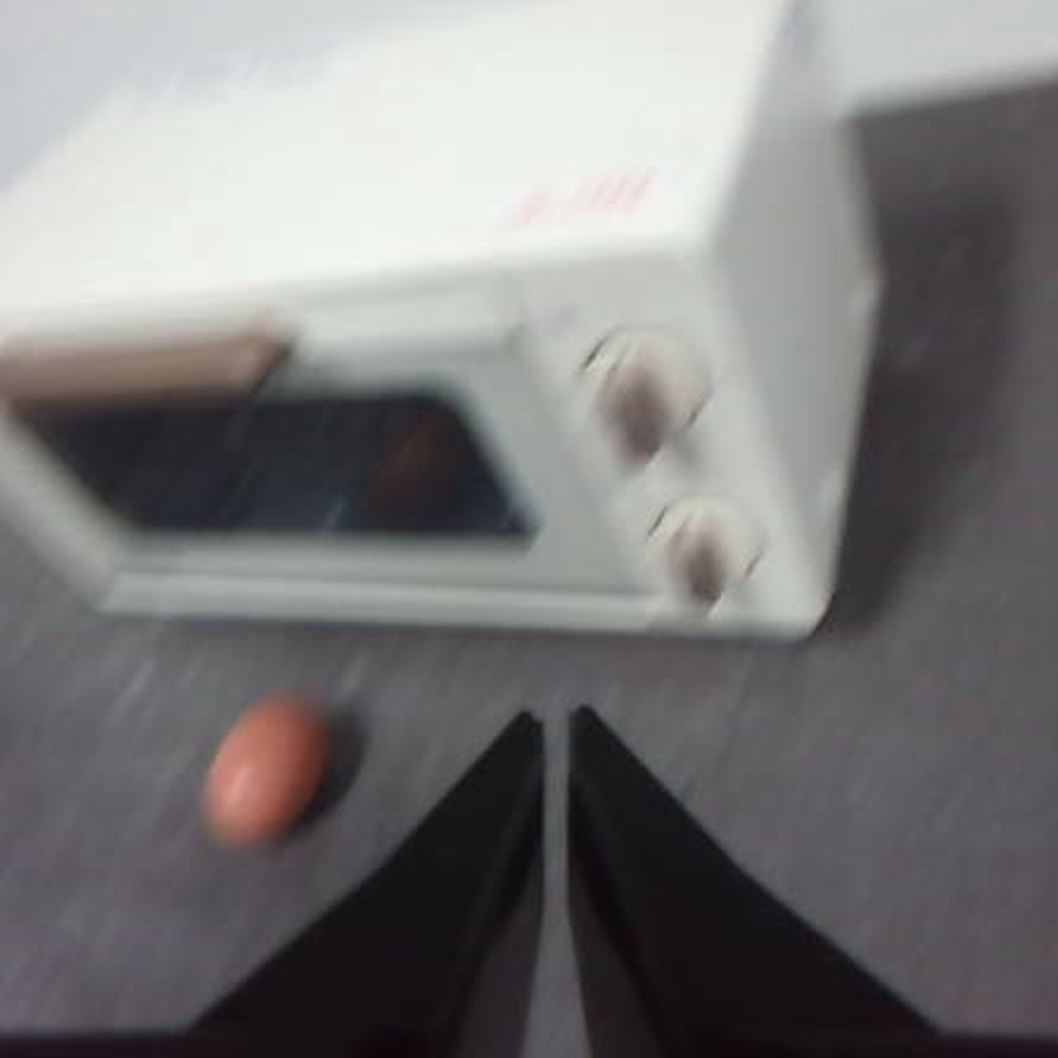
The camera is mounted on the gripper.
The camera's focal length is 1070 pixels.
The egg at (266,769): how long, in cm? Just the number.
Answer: 6.4
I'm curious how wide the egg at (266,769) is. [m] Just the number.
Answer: 0.044
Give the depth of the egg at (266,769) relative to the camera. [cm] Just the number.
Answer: 41.8
